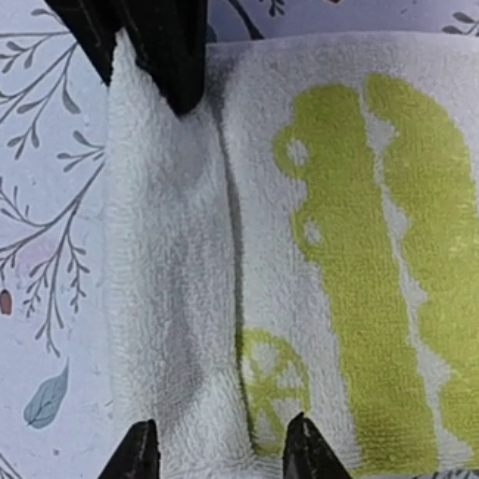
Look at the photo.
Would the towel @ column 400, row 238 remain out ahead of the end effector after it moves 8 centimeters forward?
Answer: No.
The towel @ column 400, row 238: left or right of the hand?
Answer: Right.
